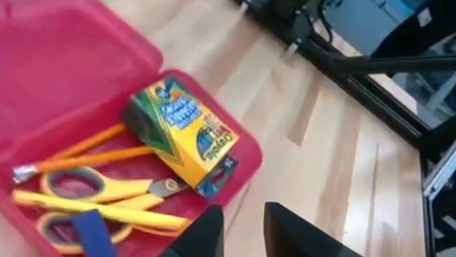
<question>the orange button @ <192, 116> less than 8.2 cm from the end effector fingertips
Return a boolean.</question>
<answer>Not in the image.</answer>
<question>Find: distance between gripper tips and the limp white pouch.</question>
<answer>Limp white pouch not visible.</answer>
<question>Is there a green-yellow crayon box in this image? Return a boolean.</question>
<answer>True</answer>
